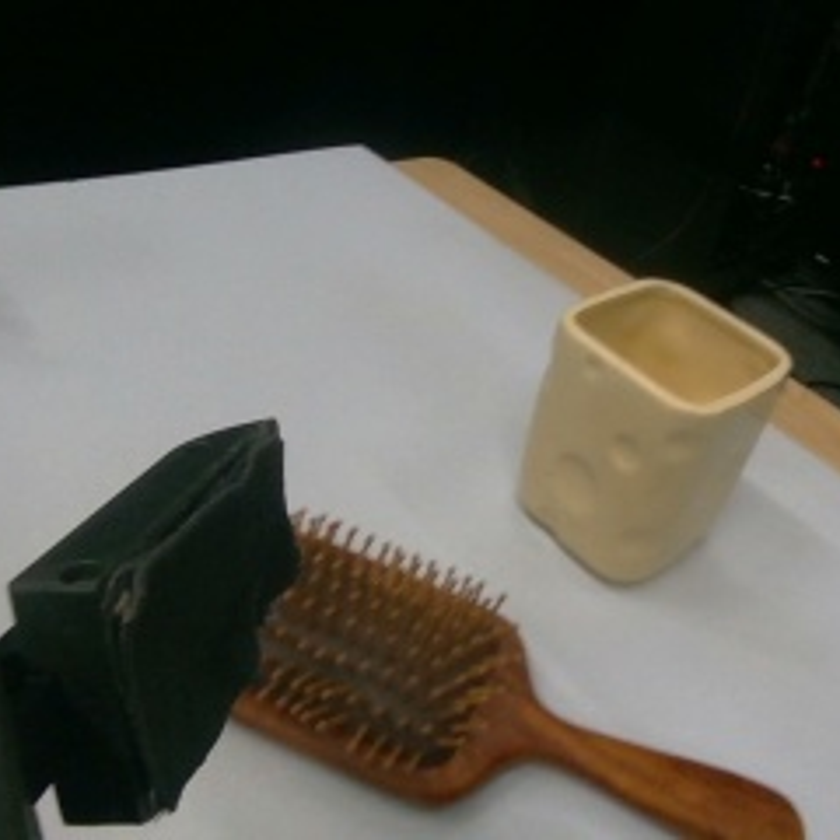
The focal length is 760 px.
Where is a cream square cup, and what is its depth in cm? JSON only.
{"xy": [663, 400], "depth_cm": 28.7}
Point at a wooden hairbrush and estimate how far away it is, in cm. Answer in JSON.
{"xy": [393, 691], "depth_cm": 26.5}
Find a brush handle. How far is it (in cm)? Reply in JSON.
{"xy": [701, 799], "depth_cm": 26.8}
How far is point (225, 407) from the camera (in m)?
0.398
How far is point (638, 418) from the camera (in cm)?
29.6
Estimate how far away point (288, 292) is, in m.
0.492
